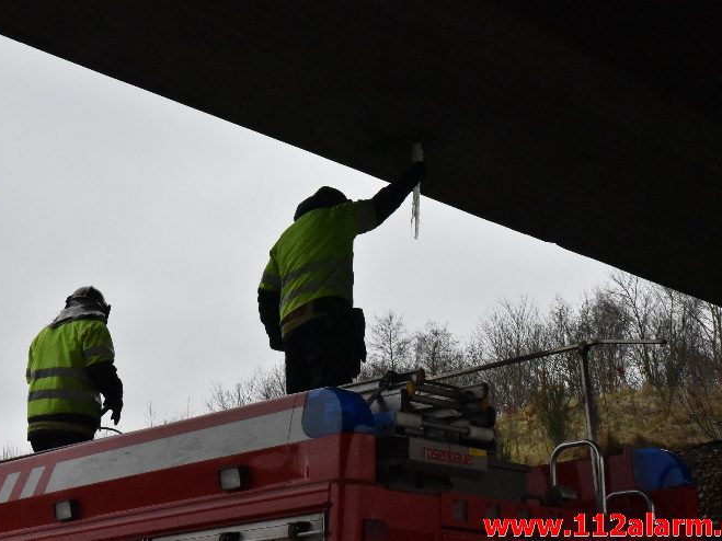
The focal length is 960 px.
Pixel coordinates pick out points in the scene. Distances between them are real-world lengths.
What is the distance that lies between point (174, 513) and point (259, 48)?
296 cm

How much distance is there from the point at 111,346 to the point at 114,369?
172 mm

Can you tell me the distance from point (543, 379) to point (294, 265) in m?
21.2

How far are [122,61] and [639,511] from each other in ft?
12.8

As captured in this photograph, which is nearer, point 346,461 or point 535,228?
point 346,461

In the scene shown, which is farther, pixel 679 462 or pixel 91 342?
pixel 91 342

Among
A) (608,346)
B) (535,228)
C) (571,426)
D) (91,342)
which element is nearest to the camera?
(91,342)

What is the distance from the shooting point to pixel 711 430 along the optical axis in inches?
1008

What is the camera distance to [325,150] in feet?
23.2

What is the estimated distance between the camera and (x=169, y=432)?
435 cm

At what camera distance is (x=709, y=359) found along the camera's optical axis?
3836 cm

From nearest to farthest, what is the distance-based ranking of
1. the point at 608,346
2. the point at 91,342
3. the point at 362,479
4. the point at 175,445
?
the point at 362,479
the point at 175,445
the point at 91,342
the point at 608,346

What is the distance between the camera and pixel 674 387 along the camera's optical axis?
34.1m

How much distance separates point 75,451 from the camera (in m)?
4.75

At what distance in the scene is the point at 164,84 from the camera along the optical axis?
6.13m

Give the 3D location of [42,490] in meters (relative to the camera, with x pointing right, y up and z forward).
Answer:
(-1.59, -1.10, 4.79)

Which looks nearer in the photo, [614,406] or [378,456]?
[378,456]

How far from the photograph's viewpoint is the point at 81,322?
22.2 feet

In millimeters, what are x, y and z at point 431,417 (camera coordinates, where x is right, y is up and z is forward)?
(297, -624, 4064)

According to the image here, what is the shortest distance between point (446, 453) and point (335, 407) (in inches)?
20.4

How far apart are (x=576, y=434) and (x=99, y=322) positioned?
25445 millimetres

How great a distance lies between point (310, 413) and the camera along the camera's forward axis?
151 inches

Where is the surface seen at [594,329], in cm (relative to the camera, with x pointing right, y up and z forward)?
(1061, -267, 4369)
